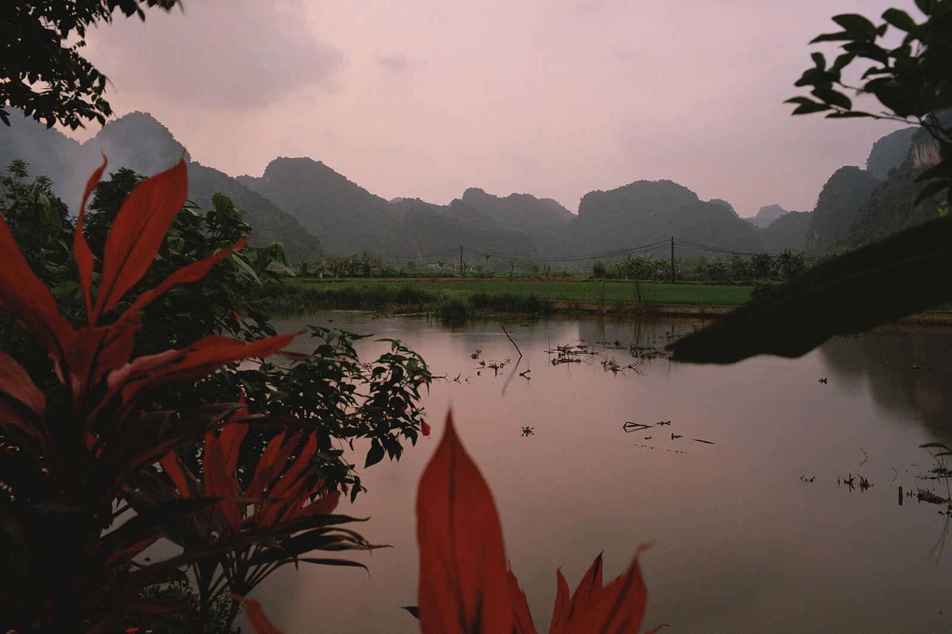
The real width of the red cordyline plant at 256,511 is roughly 414 mm.
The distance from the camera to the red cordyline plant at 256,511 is 1177 mm.
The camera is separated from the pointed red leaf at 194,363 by 1127 mm.
